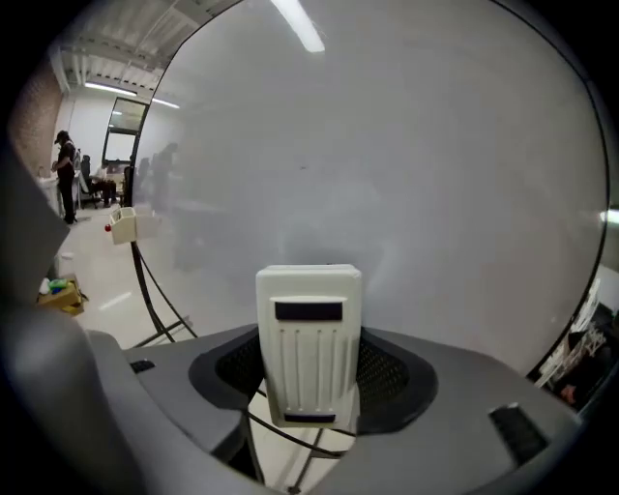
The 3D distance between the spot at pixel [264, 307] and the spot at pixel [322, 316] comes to 31 millimetres.
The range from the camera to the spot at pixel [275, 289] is 73 millimetres.
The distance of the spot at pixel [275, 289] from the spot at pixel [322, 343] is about 38 millimetres.
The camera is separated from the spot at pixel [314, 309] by 70 millimetres.
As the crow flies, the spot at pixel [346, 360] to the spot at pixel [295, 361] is 27 millimetres.
